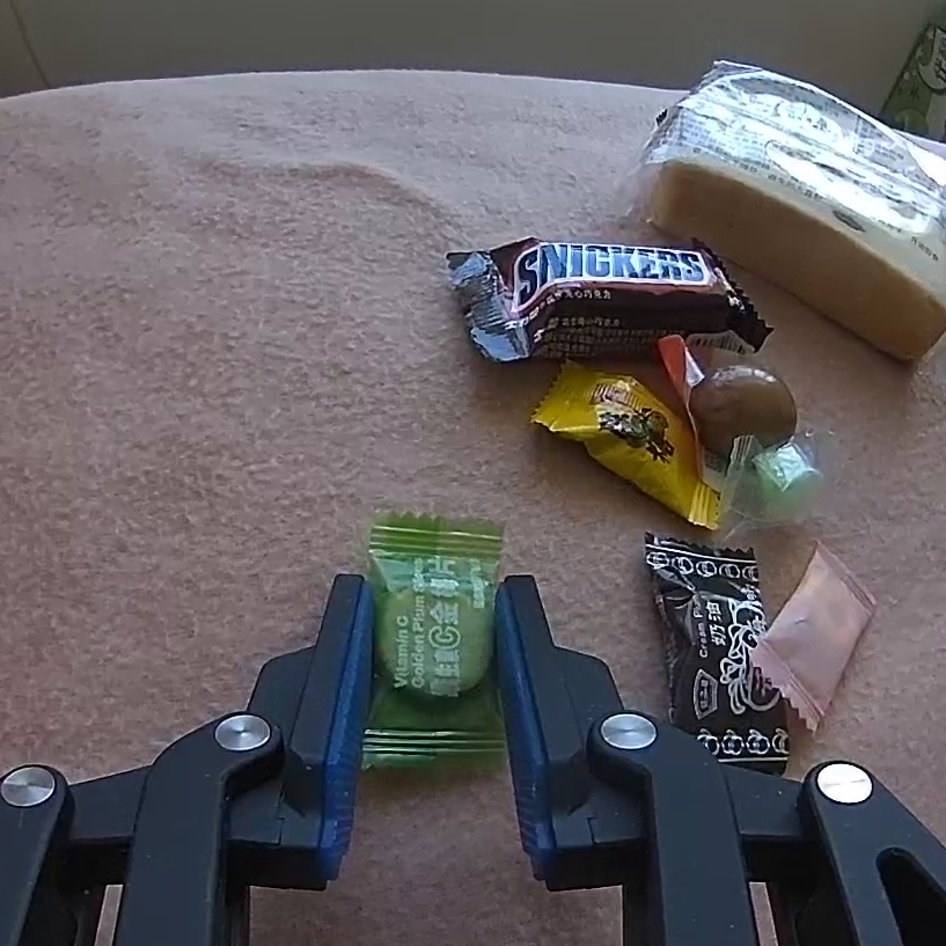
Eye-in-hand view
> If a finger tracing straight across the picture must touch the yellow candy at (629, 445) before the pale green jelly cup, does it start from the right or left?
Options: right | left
left
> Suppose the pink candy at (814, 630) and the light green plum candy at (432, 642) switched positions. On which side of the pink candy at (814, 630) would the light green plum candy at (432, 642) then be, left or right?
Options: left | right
right
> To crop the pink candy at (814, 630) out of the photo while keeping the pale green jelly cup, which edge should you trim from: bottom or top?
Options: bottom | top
bottom
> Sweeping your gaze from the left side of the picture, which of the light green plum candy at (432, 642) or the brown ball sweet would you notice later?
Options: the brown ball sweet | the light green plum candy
the brown ball sweet
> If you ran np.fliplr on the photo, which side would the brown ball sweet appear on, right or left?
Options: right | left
left
